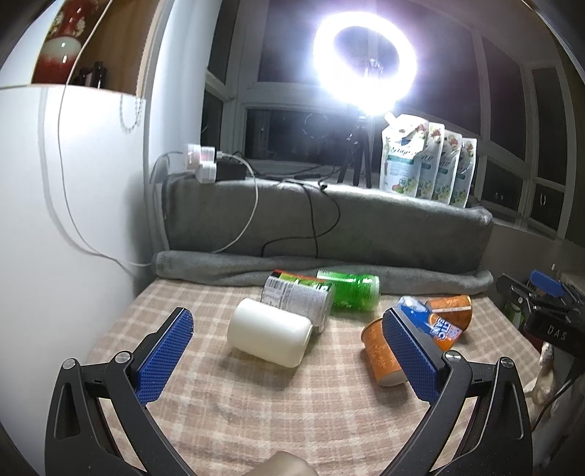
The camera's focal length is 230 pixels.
Operator: What is the distance between the camera and the spot at pixel (156, 237)?
Robot: 45.5 cm.
Operator: Estimate, in the real 3D scene, the distance from the spot at pixel (350, 273) to the spot at pixel (156, 237).
Robot: 43.1 cm.
Operator: Where along the depth axis is the spot at pixel (375, 289), counting from the camera?
Robot: 35.2 cm.
Operator: In the actual world, the spot at pixel (213, 359) is how far from the spot at pixel (268, 380)?
Robot: 7.9 cm.
